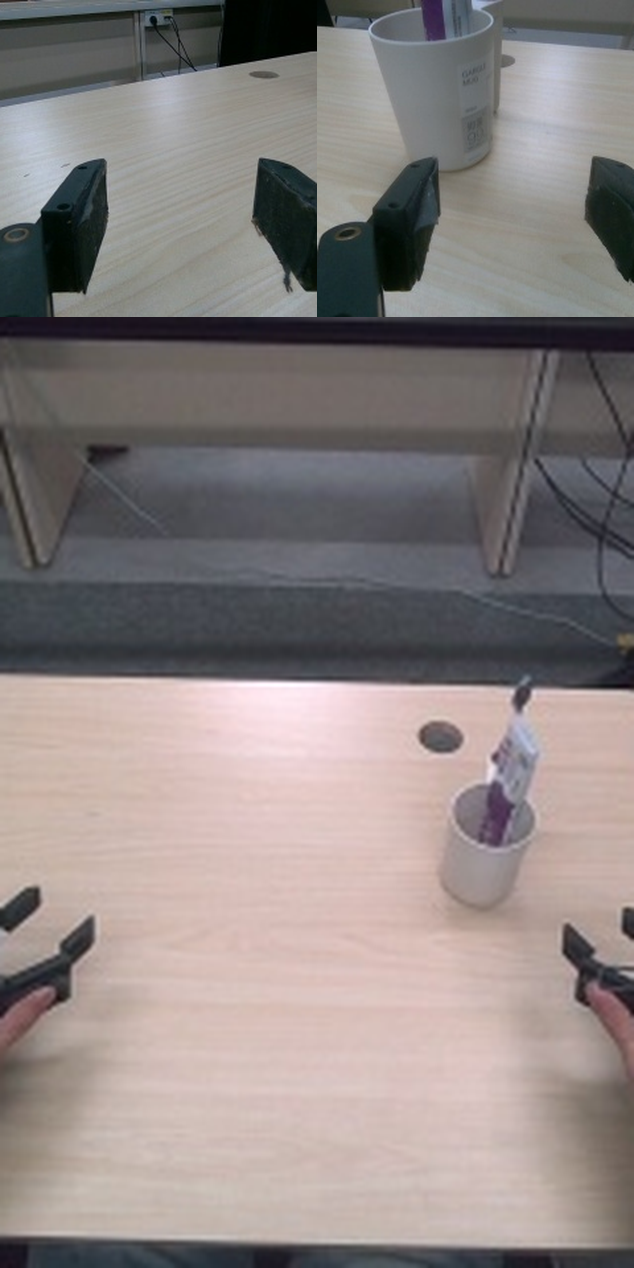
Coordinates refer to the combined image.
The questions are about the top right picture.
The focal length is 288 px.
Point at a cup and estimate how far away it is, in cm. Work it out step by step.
Location: (440, 92)
Endpoints: (387, 90), (492, 90)
Size in pixels = 492 - 387 = 105 px
True size ≈ 6.6 cm
Distance from the camera = focal length * true size / size in pixels = 288 * 6.6 / 105 = 18.1 cm
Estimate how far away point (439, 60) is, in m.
0.15
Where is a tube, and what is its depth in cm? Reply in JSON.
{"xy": [444, 16], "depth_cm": 16.2}
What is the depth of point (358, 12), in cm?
169.3
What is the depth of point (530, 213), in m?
0.19
